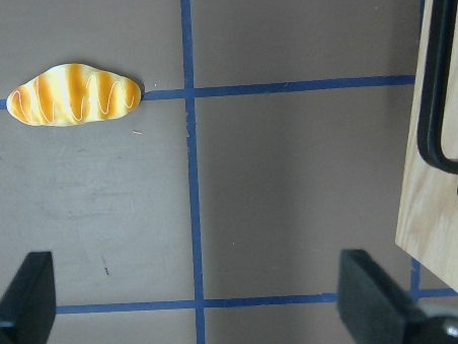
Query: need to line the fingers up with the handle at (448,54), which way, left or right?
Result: Right.
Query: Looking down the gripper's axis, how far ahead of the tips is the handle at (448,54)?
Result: 4.3 inches.
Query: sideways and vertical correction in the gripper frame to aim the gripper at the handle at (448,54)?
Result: Right 5.4 inches, up 2.6 inches.
